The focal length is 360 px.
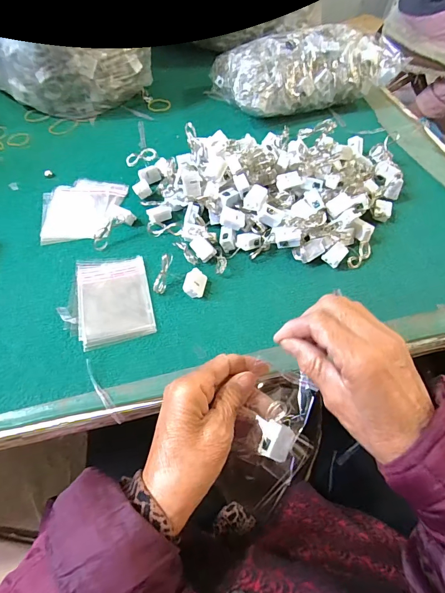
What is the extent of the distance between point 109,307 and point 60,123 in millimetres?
369

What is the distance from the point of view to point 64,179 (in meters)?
0.479

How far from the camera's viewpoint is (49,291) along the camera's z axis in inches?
14.71

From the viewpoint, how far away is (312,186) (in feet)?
1.377

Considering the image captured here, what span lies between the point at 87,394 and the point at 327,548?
260 millimetres

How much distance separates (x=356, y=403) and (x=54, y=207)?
40.9 cm

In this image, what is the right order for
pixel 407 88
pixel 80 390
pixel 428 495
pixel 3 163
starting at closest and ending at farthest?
1. pixel 428 495
2. pixel 80 390
3. pixel 3 163
4. pixel 407 88

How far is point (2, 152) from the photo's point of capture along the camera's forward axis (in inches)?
20.15

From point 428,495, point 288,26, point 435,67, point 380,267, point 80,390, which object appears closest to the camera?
point 428,495

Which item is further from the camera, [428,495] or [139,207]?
[139,207]

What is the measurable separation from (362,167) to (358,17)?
78.15 inches

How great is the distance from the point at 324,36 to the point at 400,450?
0.587m

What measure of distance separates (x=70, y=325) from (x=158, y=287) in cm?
9.4

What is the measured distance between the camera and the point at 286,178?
1.367 feet

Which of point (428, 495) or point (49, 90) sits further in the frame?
point (49, 90)

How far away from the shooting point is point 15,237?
0.416m

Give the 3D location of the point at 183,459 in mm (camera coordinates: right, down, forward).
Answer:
(-25, 106, 232)

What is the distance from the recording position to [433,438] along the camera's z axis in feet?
0.712

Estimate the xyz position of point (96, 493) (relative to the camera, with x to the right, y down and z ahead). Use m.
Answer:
(-0.085, 0.133, 0.241)

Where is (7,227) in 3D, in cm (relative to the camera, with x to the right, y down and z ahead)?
(-25.7, -8.3, 42.4)

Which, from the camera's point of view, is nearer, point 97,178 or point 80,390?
point 80,390

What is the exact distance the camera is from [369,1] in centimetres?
180.6

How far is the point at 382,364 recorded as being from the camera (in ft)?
0.737
